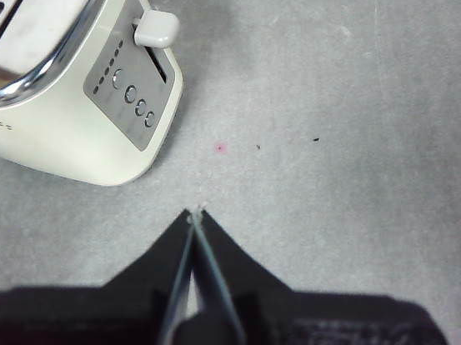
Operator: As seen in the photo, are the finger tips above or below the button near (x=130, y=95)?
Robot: Below.
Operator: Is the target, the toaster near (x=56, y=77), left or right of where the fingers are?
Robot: Left.
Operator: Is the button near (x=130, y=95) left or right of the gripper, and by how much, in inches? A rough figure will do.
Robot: 2 inches to the left.
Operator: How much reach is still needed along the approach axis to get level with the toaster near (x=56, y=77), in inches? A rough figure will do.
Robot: About 4 inches.
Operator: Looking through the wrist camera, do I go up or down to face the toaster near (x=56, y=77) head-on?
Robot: Up.
